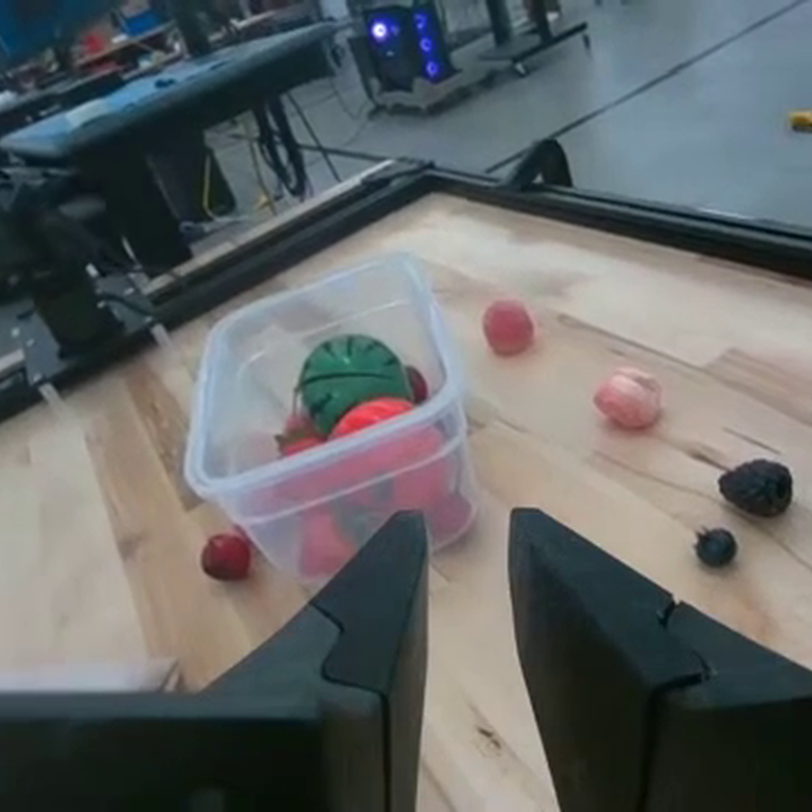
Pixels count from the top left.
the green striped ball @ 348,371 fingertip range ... 275 millimetres.
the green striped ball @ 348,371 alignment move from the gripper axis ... Left: 36 millimetres; down: 59 millimetres.
